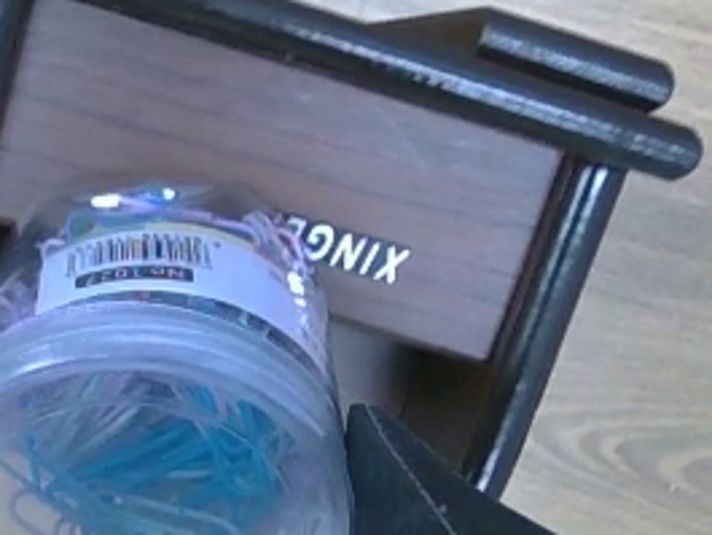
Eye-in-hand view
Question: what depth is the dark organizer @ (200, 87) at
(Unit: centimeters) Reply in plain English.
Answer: The scene depth at the dark organizer @ (200, 87) is 17.4 centimetres.

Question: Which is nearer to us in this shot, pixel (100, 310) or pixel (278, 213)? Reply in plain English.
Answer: Of pixel (100, 310) and pixel (278, 213), nearest the camera position is pixel (100, 310).

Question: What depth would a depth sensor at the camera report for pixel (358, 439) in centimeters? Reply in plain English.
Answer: Pixel (358, 439) sits 13.8 centimetres from the camera.

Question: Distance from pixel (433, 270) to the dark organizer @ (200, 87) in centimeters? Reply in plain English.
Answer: From the dark organizer @ (200, 87) to pixel (433, 270) it is 5.0 centimetres.

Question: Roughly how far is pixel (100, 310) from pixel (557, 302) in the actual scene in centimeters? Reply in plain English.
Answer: The direct distance between pixel (100, 310) and pixel (557, 302) works out to 8.4 centimetres.

